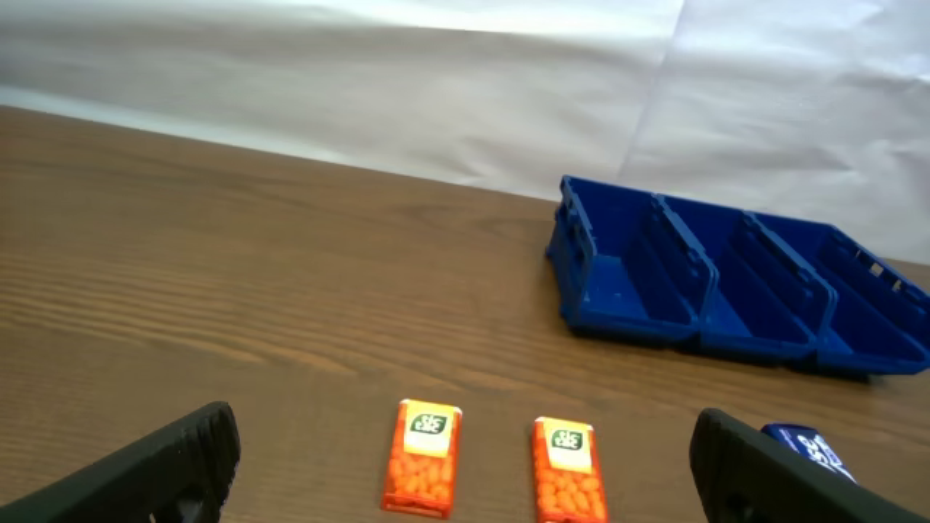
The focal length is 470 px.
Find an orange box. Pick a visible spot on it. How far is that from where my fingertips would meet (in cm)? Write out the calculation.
Where the fingertips would meet: at (456, 437), depth ≈ 9.6 cm
Orange box: at (425, 449), depth ≈ 26.7 cm
Ahead = object depth − fingertip depth = 26.7 − 9.6 = 17.1 cm
Right of the fingertips ≈ -1.7 cm
Down from the fingertips ≈ 7.0 cm
Distance = √(ahead² + right² + down²) = √(17.1² + (-1.7)² + 7.0²) = 18.6 cm
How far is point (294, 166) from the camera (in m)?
0.574
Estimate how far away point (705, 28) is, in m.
0.506
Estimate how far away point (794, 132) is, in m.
0.565
